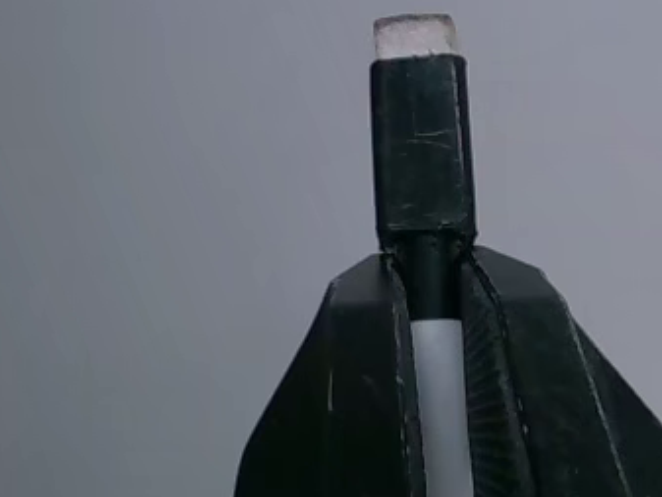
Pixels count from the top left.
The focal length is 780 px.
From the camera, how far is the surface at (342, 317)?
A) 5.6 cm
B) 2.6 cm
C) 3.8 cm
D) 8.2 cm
D)
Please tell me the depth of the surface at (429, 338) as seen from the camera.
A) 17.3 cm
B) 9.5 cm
B)
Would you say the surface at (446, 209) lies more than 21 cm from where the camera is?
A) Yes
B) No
B)
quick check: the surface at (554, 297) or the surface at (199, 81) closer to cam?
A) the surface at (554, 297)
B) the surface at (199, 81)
A)
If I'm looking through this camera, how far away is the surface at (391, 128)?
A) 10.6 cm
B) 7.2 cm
A)
